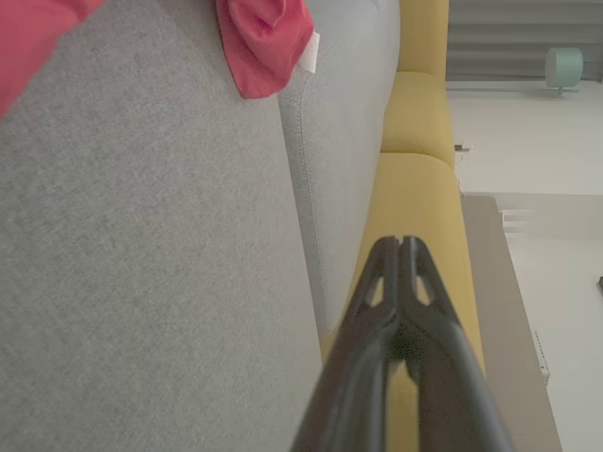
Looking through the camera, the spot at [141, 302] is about 215 mm away.
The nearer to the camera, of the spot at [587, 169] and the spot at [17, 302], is the spot at [17, 302].
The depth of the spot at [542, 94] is 3155 mm.
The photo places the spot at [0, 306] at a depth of 153 mm.
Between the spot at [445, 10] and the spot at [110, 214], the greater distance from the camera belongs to the spot at [445, 10].
